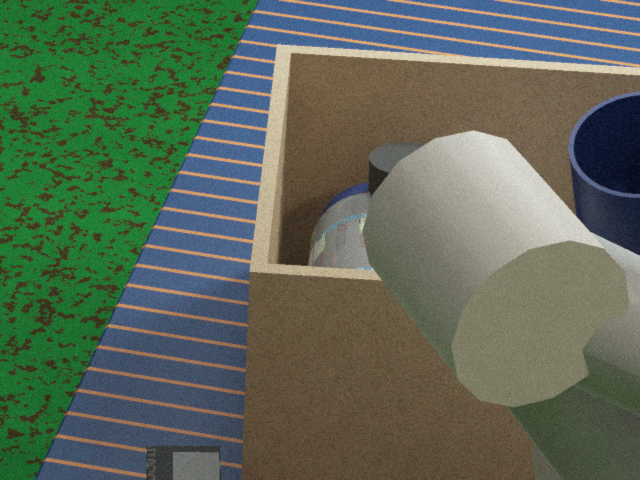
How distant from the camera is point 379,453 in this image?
166.3 cm

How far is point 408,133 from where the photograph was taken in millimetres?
1831

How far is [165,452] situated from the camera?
1.668 meters

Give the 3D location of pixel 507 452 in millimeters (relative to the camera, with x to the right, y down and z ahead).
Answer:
(111, 126, 1658)

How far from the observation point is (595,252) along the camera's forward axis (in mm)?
1301

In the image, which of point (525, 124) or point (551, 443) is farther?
point (525, 124)

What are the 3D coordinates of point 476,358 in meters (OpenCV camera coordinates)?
(0.073, 0.055, 1.307)

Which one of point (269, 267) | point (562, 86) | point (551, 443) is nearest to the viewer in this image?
point (551, 443)

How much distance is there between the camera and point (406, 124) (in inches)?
71.95

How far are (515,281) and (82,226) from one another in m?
1.927

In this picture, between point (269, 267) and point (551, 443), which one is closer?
point (551, 443)

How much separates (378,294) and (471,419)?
4.10 inches

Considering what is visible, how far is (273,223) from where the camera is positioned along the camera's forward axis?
167.2 cm

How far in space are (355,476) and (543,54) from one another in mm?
579

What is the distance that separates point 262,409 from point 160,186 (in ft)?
5.337

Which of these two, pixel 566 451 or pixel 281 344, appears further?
pixel 281 344

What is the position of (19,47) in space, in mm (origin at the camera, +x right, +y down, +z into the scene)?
(-378, -242, 3510)

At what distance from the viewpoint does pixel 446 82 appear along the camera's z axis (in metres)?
1.808

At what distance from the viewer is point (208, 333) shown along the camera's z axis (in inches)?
72.10

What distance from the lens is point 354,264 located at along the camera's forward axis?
5.611 feet

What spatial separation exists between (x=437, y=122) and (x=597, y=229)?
17.3 cm

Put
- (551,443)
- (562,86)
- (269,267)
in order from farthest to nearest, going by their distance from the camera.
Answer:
(562,86), (269,267), (551,443)

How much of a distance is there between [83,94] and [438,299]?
7.069 feet
